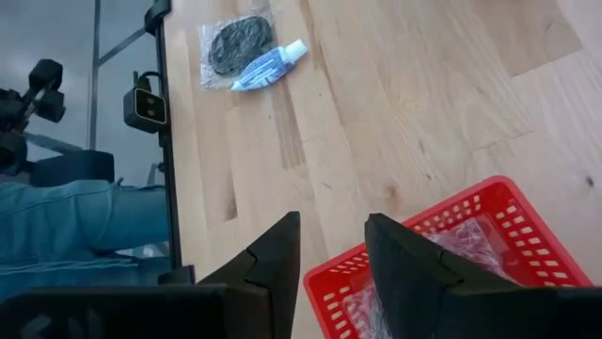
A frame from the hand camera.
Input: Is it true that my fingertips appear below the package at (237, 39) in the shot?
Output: Yes.
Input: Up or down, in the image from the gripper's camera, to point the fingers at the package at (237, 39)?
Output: Up.
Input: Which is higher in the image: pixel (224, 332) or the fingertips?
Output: The fingertips.
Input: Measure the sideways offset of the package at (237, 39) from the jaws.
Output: Left by 9.3 centimeters.
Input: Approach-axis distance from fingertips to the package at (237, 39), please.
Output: About 31.7 centimeters.
